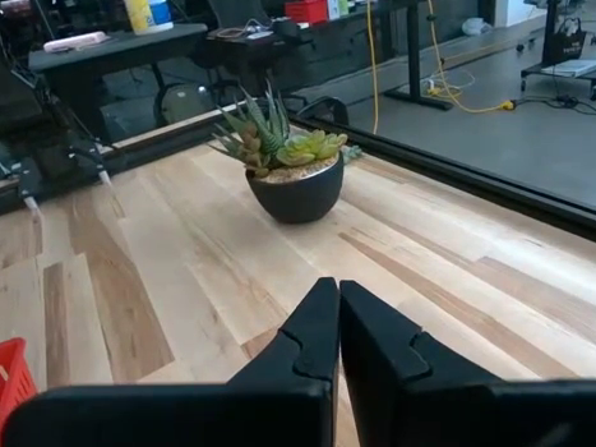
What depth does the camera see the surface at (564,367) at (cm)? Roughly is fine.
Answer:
around 24 cm
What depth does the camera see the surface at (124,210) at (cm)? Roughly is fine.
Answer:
around 55 cm
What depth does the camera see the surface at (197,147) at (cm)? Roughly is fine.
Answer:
around 71 cm
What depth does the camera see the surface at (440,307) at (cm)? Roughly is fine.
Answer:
around 30 cm
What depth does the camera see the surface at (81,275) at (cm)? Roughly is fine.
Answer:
around 43 cm
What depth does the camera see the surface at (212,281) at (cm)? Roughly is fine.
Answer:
around 38 cm
